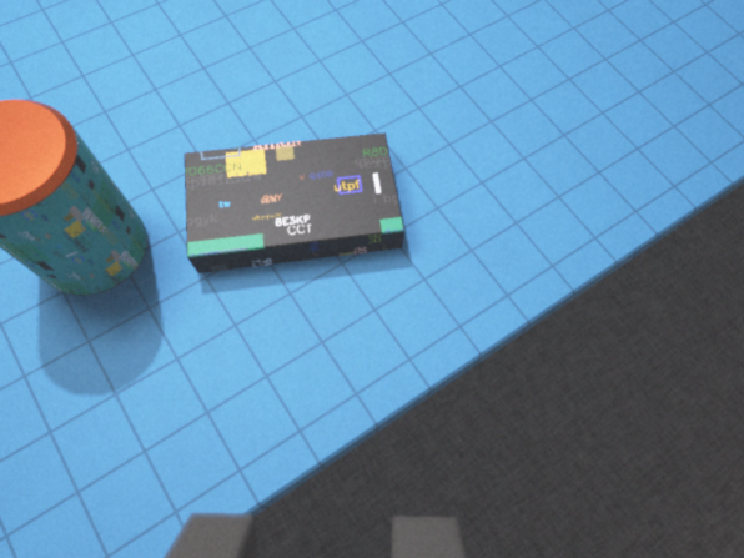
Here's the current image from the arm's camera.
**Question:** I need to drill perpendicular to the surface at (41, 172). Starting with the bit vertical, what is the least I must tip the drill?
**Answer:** ~1°

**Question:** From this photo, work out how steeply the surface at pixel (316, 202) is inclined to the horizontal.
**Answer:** ~0°

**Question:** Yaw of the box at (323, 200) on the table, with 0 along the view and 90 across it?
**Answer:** ~81°

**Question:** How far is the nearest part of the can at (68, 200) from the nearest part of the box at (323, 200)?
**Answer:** ~3.3 cm

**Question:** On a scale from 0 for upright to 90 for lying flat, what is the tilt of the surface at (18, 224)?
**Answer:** ~0°

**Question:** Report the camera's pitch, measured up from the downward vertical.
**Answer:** ~24°

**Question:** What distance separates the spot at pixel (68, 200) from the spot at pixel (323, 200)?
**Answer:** ~15.2 cm

